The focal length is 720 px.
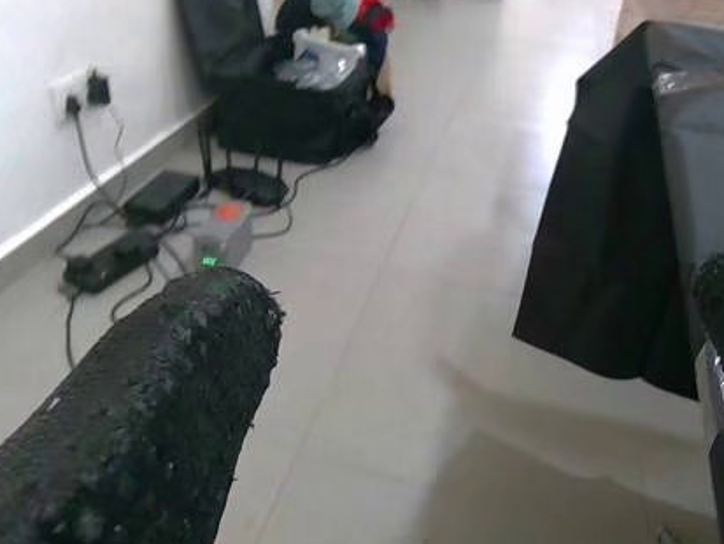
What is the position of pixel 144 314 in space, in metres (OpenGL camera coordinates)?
(-0.025, -0.005, -0.085)

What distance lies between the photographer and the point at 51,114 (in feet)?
4.65

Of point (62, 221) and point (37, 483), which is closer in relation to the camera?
point (37, 483)

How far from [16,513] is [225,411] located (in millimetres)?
29

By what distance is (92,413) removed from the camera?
69mm

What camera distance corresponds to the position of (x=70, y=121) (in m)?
1.48

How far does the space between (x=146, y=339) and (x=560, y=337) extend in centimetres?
97.0

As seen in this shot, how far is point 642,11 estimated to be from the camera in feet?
3.94

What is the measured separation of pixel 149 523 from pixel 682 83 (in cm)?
62.1

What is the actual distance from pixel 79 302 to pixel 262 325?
4.496ft

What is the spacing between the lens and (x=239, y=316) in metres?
0.10

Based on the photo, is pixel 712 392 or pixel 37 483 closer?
pixel 37 483

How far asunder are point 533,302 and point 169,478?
978 millimetres

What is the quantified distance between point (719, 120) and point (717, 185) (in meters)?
0.11

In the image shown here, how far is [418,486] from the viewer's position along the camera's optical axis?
1056 mm

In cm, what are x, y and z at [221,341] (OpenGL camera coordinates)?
(-1.6, -0.8, -8.8)

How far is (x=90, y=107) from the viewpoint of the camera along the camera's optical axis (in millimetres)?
1519

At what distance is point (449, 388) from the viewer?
4.011 feet

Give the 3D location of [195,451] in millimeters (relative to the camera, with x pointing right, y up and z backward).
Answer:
(-17, -19, -78)

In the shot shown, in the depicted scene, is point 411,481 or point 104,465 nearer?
point 104,465

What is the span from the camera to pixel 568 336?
984 millimetres

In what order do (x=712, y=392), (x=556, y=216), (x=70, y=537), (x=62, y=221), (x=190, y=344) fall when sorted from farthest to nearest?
(x=62, y=221), (x=556, y=216), (x=712, y=392), (x=190, y=344), (x=70, y=537)

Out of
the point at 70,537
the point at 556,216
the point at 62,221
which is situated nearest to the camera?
the point at 70,537
